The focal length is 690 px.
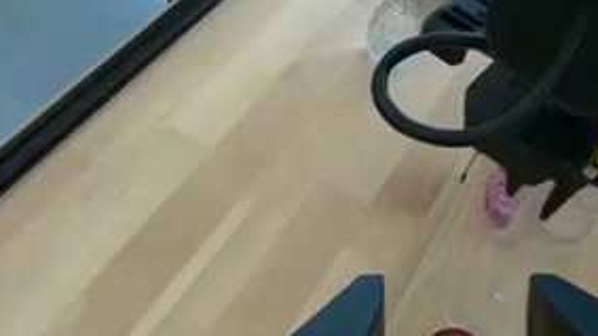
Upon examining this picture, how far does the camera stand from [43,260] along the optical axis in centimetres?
52.8

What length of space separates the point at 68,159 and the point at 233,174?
131 mm

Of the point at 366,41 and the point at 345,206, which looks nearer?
the point at 345,206

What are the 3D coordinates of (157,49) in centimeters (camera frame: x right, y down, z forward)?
(-12.8, -10.9, 65.8)

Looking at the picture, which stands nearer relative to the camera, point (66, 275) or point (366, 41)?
point (66, 275)

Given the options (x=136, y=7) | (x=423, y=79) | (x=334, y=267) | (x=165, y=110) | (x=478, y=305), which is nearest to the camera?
(x=478, y=305)

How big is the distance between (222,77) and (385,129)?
16.1 centimetres

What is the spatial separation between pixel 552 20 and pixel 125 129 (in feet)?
1.445

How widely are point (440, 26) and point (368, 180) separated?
250 millimetres

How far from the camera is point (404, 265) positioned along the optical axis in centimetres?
56.8

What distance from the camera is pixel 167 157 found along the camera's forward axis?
1.961 feet

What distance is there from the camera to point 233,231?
0.565 m

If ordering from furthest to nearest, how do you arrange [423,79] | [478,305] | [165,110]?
[423,79] > [165,110] > [478,305]

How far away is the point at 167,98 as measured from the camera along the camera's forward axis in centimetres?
63.4

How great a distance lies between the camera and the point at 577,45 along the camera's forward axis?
0.233 m

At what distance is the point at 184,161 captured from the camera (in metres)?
0.597

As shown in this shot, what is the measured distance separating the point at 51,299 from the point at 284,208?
189 mm

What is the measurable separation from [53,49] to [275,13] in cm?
119.2

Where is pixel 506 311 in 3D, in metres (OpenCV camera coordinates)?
(0.162, 0.112, 0.517)

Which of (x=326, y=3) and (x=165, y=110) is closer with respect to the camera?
(x=165, y=110)

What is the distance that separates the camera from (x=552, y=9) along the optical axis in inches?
9.14

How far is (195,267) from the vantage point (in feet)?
1.778

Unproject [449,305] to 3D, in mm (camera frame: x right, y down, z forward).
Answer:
(115, 105, 511)
